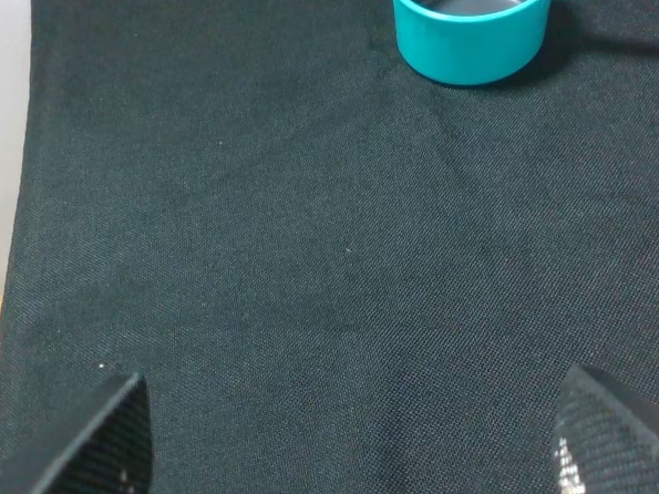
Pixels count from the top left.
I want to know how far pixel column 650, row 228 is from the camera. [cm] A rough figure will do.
It's about 39 cm away.
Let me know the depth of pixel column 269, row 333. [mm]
About 387 mm.
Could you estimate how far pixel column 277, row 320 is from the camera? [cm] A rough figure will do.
I'd say 39 cm.
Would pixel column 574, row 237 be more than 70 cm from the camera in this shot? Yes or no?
No.
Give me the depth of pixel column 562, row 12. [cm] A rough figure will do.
About 49 cm from the camera.
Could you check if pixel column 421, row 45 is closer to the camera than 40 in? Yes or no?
Yes.
